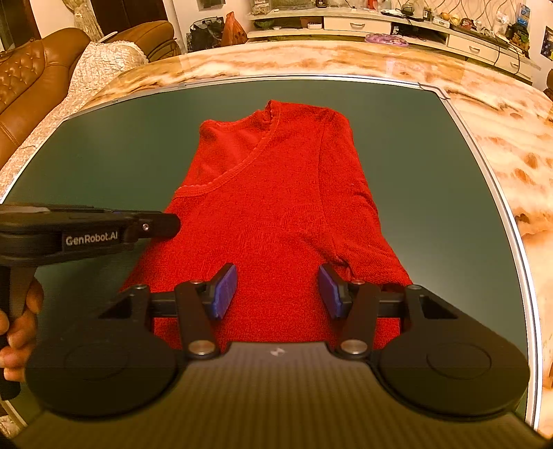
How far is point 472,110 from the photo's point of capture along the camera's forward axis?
0.31m

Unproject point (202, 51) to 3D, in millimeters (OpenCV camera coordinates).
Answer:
(-220, -462, 594)

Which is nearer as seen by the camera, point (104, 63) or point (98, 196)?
point (98, 196)

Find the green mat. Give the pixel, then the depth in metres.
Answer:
[432, 172], 0.226 metres

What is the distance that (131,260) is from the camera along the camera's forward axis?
199mm

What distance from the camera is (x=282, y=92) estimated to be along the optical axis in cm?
34.0

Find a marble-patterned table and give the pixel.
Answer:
(501, 137)

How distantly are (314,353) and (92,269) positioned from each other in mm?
239

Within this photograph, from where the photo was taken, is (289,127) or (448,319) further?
(289,127)

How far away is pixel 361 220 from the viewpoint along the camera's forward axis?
0.17 metres

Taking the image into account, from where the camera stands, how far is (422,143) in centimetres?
25.2

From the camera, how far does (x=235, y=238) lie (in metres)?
0.17

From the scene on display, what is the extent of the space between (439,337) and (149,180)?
0.945 feet

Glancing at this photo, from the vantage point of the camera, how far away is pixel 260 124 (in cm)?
25.0

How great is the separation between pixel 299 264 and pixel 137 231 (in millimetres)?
101

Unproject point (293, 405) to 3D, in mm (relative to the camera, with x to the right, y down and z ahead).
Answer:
(3, 37, 40)

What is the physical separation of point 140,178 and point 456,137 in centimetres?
38.6

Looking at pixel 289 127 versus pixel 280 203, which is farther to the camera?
pixel 289 127

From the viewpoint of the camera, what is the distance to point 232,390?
4.4 cm
